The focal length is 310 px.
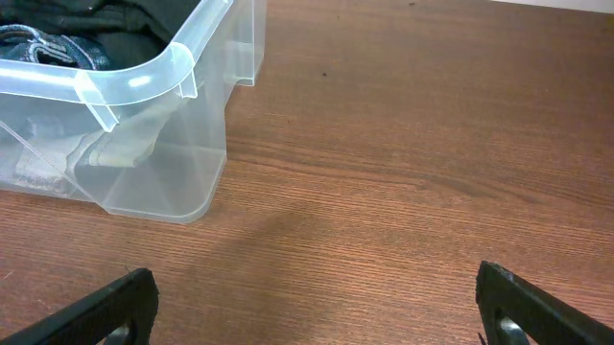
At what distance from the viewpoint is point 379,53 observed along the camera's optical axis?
0.402 metres

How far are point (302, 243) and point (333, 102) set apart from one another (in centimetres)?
16.8

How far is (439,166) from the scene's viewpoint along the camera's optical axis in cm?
28.5

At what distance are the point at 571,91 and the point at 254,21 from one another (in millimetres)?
383

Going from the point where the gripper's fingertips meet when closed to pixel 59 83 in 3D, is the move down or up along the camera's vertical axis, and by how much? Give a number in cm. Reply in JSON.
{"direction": "up", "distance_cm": 7.1}

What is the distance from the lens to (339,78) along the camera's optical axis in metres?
0.361

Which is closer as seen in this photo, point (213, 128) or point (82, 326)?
point (82, 326)

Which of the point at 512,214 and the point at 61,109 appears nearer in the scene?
the point at 61,109

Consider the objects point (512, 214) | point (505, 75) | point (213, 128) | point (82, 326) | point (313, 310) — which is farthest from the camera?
point (505, 75)

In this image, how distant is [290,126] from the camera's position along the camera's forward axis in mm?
305

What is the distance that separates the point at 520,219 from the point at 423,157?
9.2 cm

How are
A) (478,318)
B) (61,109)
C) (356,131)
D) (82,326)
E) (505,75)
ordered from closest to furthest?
(82,326)
(478,318)
(61,109)
(356,131)
(505,75)

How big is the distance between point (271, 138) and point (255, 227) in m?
0.094

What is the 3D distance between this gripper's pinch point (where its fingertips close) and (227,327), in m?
0.124

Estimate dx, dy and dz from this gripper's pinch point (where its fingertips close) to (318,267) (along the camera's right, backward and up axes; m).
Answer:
(0.011, -0.124, -0.033)

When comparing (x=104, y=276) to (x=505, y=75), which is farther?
(x=505, y=75)

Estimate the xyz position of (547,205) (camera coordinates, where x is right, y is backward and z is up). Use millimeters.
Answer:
(208, -264, -29)

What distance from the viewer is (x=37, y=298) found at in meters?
0.196

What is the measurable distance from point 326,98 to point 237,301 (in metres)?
0.223

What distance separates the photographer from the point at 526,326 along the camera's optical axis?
68 millimetres

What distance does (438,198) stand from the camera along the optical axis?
0.262 m

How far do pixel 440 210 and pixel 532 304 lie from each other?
7.79 inches

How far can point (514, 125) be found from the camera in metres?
0.328

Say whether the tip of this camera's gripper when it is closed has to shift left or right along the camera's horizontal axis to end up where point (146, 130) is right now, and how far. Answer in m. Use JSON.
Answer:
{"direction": "left", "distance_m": 0.081}

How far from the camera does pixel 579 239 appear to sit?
0.804 feet

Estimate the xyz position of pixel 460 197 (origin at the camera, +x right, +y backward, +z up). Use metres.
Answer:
(0.133, -0.264, -0.023)

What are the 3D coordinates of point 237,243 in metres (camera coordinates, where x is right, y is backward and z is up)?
(-0.049, -0.227, -0.053)
